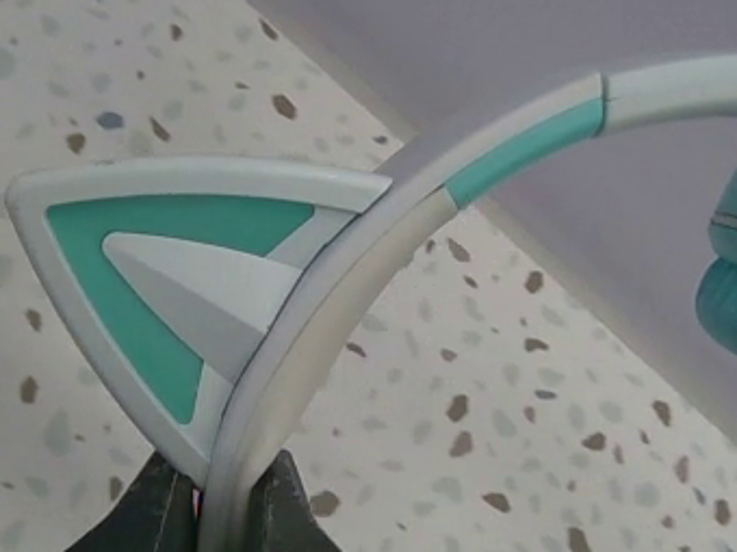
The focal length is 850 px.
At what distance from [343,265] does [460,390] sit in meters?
0.429

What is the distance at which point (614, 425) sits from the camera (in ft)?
1.909

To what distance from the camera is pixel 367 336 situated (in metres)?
0.516

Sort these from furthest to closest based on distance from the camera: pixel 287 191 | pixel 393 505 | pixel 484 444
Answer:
pixel 484 444 → pixel 393 505 → pixel 287 191

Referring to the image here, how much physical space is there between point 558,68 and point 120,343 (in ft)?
1.530

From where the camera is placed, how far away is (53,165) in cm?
46.1

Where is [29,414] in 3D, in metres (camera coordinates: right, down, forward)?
(-0.169, 0.069, 0.402)

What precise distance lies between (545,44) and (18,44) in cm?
31.2

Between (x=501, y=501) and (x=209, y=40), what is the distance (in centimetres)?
34.4

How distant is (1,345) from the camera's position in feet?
1.342

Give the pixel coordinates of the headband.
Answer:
[432,193]

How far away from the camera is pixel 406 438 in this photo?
50.1 cm

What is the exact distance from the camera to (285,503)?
11.2 cm

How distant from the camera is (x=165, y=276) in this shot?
11.4 cm

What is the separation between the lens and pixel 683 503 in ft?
1.917

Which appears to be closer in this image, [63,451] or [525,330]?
[63,451]

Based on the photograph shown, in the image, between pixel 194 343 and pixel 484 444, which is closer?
pixel 194 343

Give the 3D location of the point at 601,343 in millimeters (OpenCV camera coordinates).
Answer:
(160, 48, 606)
